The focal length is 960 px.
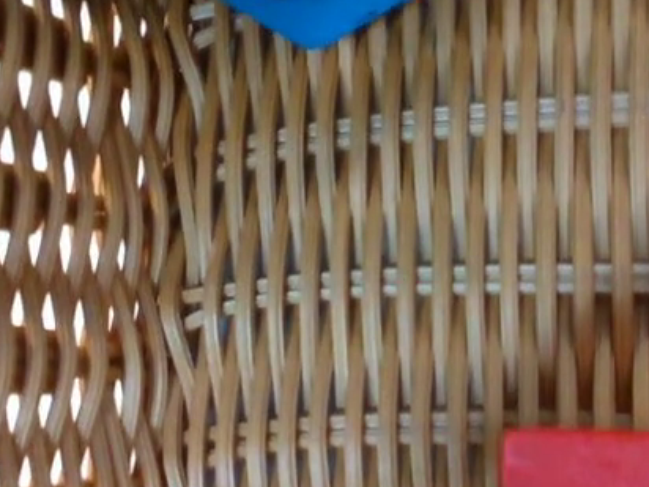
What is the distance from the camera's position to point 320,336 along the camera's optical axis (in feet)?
0.503

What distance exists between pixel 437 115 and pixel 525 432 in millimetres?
74

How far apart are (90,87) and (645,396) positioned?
97mm

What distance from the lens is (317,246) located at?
154 mm

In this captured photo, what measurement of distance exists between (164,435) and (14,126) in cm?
5.3

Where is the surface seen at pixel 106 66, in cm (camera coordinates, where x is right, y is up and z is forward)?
(-3.4, 2.8, 15.7)

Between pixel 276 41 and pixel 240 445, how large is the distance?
66mm

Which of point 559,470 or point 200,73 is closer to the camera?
point 559,470

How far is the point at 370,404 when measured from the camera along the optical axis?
0.150 meters

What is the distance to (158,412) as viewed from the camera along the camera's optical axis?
15.6 cm

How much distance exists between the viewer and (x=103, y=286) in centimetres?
15.2

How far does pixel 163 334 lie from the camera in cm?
15.8

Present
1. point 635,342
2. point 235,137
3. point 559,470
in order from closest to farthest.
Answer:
point 559,470 → point 635,342 → point 235,137

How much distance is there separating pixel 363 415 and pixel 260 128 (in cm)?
5.0

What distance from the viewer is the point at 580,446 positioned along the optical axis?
87mm

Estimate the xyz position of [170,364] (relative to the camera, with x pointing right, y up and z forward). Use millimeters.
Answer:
(-26, -20, 160)

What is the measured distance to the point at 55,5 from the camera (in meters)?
0.154

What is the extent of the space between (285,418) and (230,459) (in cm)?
1.1

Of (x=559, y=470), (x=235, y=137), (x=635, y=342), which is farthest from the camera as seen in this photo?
(x=235, y=137)

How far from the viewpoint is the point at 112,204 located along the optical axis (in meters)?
0.154

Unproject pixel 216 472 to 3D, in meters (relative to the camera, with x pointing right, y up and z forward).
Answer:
(-0.017, -0.037, 0.153)

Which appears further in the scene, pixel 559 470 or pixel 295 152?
pixel 295 152

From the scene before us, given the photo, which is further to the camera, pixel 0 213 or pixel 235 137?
pixel 235 137
